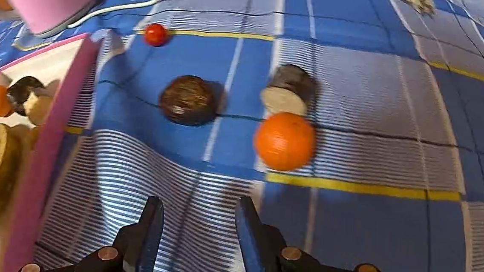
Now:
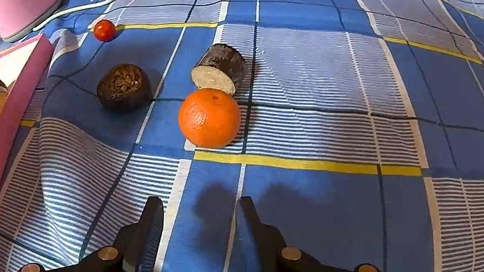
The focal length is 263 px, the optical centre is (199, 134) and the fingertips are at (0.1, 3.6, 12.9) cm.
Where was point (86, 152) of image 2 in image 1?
[151, 169]
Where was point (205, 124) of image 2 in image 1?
[286, 148]
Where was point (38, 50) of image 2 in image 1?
[83, 51]
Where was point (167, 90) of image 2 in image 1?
[232, 105]
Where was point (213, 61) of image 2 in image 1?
[288, 84]
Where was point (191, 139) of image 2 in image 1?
[267, 161]
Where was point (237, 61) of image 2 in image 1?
[308, 84]
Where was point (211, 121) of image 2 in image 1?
[291, 145]
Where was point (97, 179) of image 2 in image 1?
[167, 197]
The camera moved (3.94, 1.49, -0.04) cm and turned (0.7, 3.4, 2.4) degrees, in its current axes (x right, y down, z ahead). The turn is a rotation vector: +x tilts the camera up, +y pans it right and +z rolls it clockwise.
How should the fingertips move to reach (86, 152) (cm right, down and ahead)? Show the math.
Match in image 1: (151, 169)
Lens distortion: too large to triangulate
Depth by eye ≈ 16.9 cm
Right of the camera ≈ -7.7 cm
Down from the camera ≈ 1.3 cm
Offset = (right, down, depth) - fingertips = (-7.7, 1.3, 16.9) - (0.1, 3.6, 12.9) = (-7.8, -2.3, 4.0) cm
Would closing now pinch that exact spot? no
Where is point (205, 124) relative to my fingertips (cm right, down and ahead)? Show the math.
Match in image 1: (286, 148)
Lens distortion: small
With the camera's turn undone = (286, 148) rotated by (-0.7, -3.4, -2.4) degrees = (270, 148)
Shift in x = 270 - 205 = 65 px
Pixels from centre = 270 - 199 = 71 px
Depth = (focal length × move right - pixels from centre × move ahead) / shift = (263 × 3.94 - 71 × (-0.04)) / 65 = (1036.22 - (-2.84)) / 65 = 1039.06 / 65 = 16.0 cm
Right of the camera = (x - centre x) × depth / focal length = (205 - 199) × 16.0 / 263 = 0.4 cm
Down from the camera = (y - centre y) × depth / focal length = (124 - 134) × 16.0 / 263 = -0.6 cm
Offset = (right, down, depth) - fingertips = (0.4, -0.6, 16.0) - (0.1, 3.6, 12.9) = (0.3, -4.2, 3.1) cm
Would closing now pinch that exact spot? no
